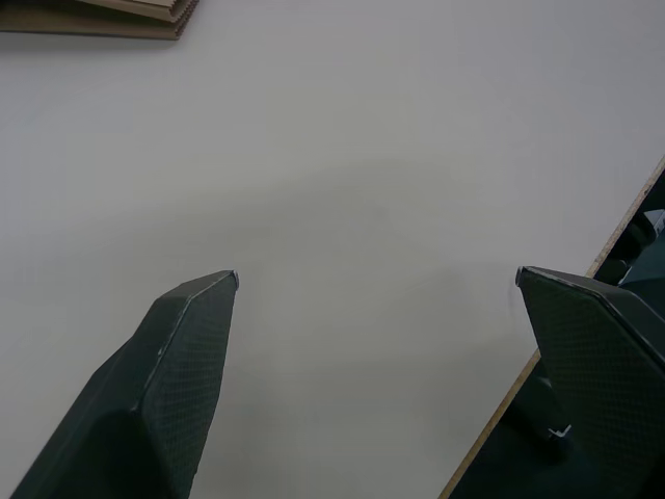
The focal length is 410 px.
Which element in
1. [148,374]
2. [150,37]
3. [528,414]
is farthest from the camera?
[150,37]

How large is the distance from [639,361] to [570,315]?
1.8 cm

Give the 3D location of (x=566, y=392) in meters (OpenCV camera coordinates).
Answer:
(0.045, 0.027, 0.078)

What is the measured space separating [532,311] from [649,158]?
8.4 cm

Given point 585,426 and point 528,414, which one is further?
point 528,414

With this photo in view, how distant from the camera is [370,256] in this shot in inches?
4.93

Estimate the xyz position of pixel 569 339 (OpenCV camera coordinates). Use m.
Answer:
(0.046, 0.017, 0.078)

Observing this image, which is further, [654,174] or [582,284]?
[654,174]

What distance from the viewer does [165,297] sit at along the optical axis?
0.242ft

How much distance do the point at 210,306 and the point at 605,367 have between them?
0.072m

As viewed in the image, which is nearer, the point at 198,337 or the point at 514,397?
the point at 198,337

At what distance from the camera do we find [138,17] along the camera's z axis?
204 mm

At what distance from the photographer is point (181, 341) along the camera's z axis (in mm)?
67

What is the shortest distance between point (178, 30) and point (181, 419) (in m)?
0.198

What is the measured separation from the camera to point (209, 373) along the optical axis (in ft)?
0.256

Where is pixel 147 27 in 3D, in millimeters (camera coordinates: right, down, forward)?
(-92, -112, 202)

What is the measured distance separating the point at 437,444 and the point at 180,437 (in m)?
0.065

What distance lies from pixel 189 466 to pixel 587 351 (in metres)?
0.071

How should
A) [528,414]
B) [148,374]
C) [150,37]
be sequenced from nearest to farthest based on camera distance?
[148,374] → [528,414] → [150,37]

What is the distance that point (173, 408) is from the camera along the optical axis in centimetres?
6.2

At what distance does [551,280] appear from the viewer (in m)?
0.087

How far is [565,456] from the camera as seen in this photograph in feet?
0.349

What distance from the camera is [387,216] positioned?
0.132 metres
